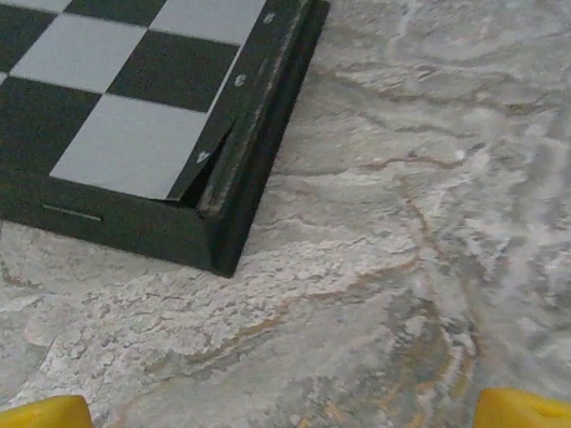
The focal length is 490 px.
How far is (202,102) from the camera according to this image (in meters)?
0.174

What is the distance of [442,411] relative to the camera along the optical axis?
0.155 meters

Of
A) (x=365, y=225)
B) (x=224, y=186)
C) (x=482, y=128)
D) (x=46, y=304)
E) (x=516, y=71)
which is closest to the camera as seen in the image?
(x=224, y=186)

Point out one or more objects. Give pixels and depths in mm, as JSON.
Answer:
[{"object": "checkerboard", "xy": [65, 57], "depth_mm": 188}]

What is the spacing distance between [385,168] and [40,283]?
14.6 cm

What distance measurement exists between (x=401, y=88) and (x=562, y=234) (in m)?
0.100

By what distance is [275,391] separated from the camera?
158mm

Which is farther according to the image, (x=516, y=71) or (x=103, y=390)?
(x=516, y=71)

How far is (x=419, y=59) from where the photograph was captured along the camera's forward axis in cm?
25.6

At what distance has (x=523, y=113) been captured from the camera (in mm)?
234

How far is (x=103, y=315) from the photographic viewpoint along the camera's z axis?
0.561ft

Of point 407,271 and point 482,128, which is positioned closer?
point 407,271

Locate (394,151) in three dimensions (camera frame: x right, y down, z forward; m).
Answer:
(0.049, -0.028, 0.219)

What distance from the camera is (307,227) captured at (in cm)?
19.4

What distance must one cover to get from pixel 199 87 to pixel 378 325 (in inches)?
4.24

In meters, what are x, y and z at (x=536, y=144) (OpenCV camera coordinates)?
(0.114, -0.031, 0.223)

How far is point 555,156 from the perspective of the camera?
22.0cm

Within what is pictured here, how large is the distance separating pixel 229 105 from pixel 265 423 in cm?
10.8
